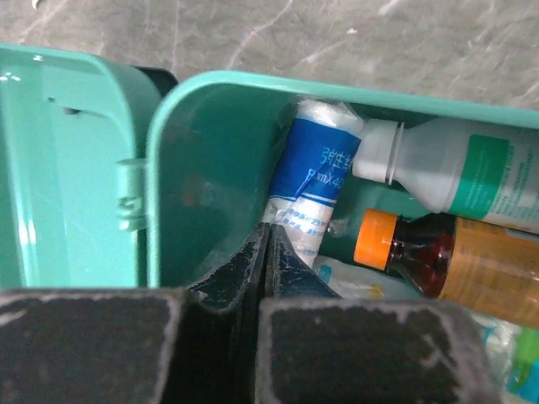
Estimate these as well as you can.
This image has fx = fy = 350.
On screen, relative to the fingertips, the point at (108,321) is lower.
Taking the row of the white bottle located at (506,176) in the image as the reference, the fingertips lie below it.
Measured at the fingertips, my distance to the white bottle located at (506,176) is 8.9 cm.
